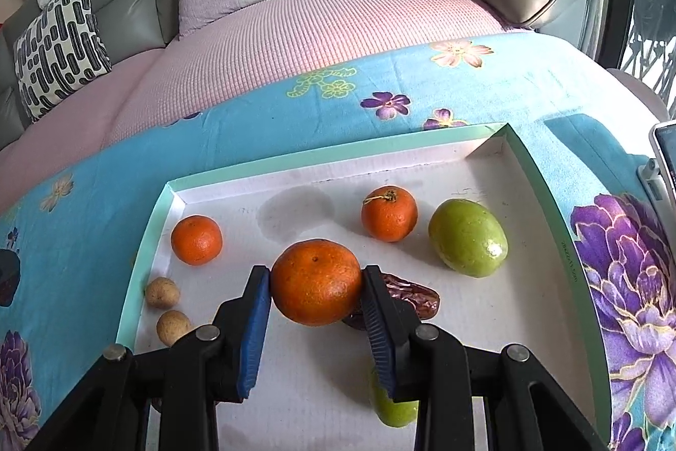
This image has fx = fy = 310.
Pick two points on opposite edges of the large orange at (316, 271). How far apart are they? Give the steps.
True size ≈ 3.3 cm
Endpoints: (316, 239), (316, 326)
Apparent size = 326 - 239 = 87 px
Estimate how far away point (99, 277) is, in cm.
25.0
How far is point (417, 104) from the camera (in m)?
0.28
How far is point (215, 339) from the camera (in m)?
0.07
